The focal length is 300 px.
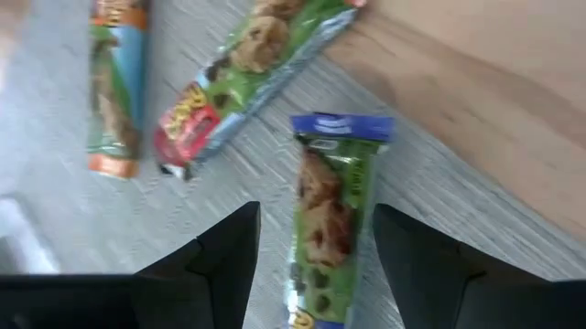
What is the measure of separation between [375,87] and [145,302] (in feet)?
0.42

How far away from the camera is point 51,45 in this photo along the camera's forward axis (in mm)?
253

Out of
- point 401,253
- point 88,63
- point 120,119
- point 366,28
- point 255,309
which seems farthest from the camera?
point 88,63

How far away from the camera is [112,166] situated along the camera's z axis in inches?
7.70

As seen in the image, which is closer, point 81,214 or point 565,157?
point 565,157

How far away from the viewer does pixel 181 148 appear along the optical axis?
16.7 cm

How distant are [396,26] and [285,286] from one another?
14.0cm

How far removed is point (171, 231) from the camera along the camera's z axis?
0.19m

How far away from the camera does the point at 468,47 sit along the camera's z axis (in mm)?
121

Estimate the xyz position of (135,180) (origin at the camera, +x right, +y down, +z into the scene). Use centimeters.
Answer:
(-11.3, 1.0, 20.8)

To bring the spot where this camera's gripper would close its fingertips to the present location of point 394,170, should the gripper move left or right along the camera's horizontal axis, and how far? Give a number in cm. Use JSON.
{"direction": "right", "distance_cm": 3.5}

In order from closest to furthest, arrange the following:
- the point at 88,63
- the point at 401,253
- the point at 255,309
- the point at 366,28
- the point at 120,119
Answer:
the point at 401,253, the point at 366,28, the point at 255,309, the point at 120,119, the point at 88,63

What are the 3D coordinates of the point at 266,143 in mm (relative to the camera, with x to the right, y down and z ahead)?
(-15, -13, 162)

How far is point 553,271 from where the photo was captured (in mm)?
110

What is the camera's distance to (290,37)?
0.464 feet

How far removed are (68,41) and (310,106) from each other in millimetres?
227

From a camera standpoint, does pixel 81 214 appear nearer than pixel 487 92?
No

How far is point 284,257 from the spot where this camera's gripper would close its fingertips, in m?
0.06

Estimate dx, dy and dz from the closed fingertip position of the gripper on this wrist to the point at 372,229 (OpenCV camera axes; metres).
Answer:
(0.026, 0.010, 0.028)

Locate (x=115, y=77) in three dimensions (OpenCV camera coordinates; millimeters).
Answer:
(-115, -58, 190)

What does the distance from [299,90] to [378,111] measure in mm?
42

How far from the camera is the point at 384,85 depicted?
13.5 centimetres

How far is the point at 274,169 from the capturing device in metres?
0.16

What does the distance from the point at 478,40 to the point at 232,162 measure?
0.13 meters

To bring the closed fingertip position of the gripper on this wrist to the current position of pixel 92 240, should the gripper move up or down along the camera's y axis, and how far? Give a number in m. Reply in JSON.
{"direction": "down", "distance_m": 0.039}

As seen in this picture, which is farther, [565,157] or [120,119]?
[120,119]

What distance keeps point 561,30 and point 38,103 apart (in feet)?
1.19
